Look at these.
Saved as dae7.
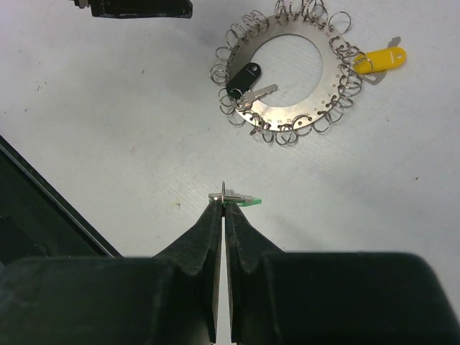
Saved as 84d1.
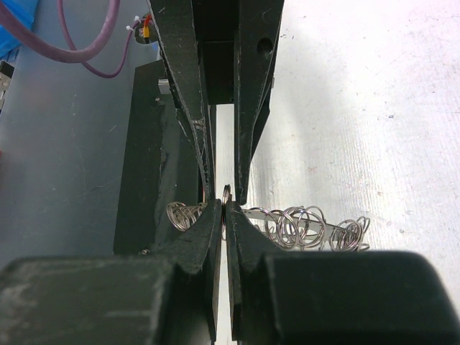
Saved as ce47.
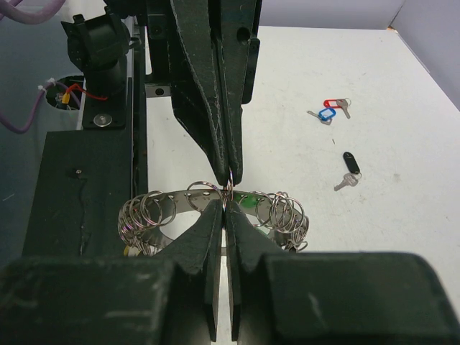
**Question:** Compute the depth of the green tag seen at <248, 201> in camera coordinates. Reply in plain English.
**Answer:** It's 178 mm away.

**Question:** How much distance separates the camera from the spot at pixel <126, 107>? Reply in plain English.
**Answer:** 508 mm from the camera.

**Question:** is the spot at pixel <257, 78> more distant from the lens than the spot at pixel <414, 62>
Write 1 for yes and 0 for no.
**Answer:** 0

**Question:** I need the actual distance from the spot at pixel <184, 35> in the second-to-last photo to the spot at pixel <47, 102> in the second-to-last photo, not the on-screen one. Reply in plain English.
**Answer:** I'd say 575 mm.

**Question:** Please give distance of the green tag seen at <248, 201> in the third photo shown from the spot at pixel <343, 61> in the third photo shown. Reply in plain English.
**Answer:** Best guess: 651 mm.

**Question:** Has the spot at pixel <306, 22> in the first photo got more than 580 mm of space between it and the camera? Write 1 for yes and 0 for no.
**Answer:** 0

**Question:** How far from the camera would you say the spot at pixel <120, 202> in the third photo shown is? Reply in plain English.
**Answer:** 414 mm or so.

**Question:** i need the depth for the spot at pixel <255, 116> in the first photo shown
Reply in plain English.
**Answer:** 329 mm, roughly.

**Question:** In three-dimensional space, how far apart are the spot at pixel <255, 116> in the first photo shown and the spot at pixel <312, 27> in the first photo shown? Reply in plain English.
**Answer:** I'd say 117 mm.

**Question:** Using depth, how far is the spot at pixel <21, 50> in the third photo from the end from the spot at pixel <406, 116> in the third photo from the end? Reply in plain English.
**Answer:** Somewhere around 581 mm.

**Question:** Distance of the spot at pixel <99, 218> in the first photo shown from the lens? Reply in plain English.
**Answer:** The depth is 398 mm.

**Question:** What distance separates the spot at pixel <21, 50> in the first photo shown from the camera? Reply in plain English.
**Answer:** 472 mm.

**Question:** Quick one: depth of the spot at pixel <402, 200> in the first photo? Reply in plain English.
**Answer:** That's 278 mm.

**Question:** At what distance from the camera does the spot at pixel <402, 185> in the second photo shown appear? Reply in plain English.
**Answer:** Roughly 299 mm.

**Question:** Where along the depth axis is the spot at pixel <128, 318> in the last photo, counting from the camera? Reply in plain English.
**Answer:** About 29 mm.

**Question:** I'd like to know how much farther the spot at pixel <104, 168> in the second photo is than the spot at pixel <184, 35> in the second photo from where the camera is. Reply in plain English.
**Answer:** 328 mm.

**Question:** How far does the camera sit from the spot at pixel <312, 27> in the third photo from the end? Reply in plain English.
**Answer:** I'd estimate 316 mm.

